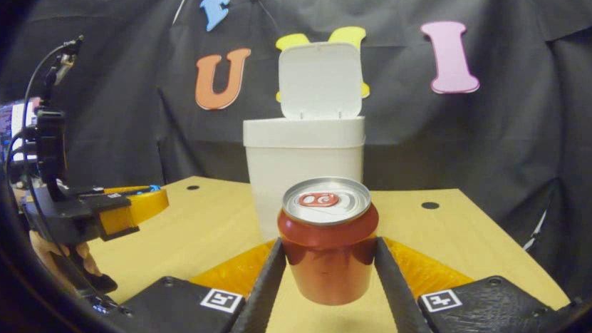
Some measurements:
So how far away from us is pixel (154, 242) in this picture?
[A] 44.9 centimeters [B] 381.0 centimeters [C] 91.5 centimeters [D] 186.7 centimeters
A
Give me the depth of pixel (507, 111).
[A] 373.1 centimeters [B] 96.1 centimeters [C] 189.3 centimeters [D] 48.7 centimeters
D
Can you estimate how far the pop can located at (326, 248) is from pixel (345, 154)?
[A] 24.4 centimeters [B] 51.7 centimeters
A
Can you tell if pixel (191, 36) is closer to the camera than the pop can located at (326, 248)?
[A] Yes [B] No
B
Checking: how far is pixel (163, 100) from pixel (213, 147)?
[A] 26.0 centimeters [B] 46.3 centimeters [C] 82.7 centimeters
B
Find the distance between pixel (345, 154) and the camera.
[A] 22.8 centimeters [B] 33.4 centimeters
B
